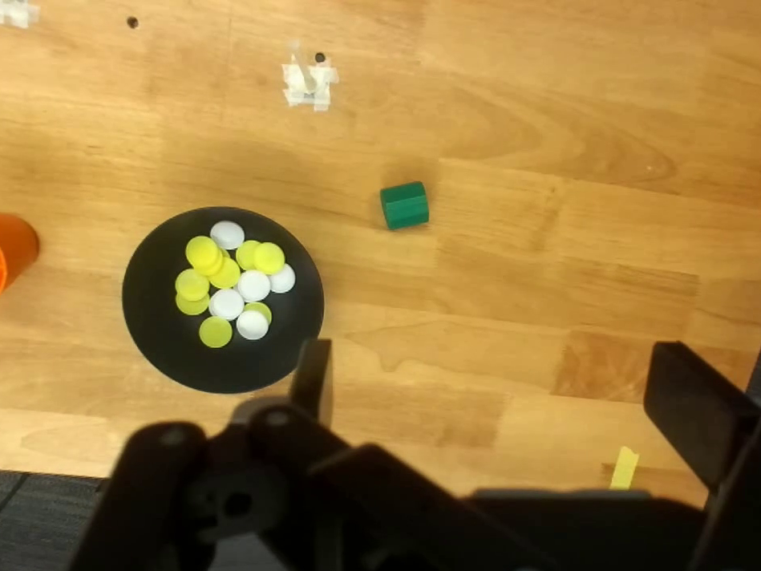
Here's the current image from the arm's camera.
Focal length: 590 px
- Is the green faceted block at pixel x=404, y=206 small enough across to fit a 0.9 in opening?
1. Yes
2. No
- 2
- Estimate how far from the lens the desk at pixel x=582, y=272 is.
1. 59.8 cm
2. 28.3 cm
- 1
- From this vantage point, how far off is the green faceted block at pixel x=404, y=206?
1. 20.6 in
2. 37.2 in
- 1
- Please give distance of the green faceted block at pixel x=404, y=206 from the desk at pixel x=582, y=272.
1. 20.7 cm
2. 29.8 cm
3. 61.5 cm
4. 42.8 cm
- 1
